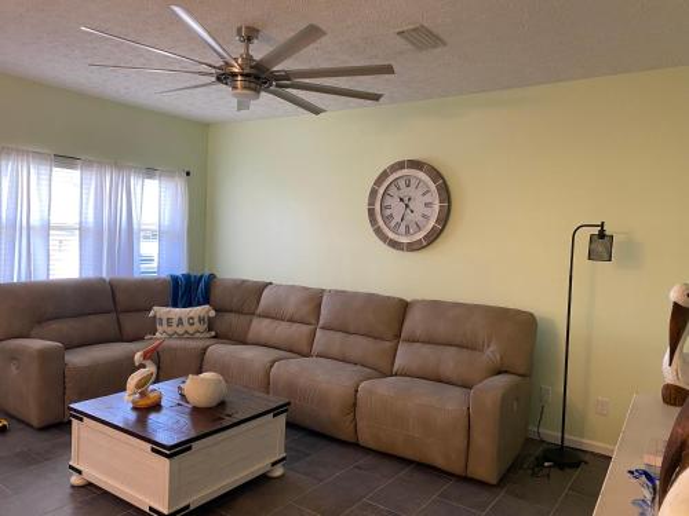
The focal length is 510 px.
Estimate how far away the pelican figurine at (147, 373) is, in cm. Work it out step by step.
Edges: (154, 341), (152, 407)
Real size ≈ 35.8 cm
Size in the image = sqrt((154 - 152)^2 + (407 - 341)^2) = 66 px
Depth = focal length * real size / size in the image = 510 * 35.8 / 66 = 276.6 cm
